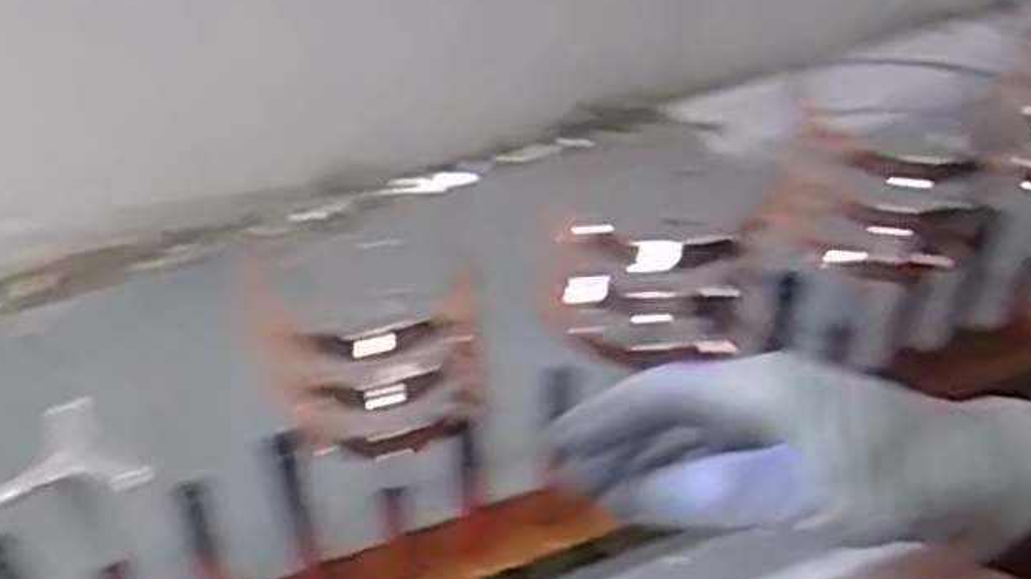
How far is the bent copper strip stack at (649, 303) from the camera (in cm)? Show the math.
Endpoints: (553, 293), (746, 293)
Real span: about 9.7 cm
Span in the image = 746 - 553 = 193 px
Focal length: about 1240 px
Distance from the camera = focal length * real span / span in the image = 1240 * 9.7 / 193 = 62.3 cm
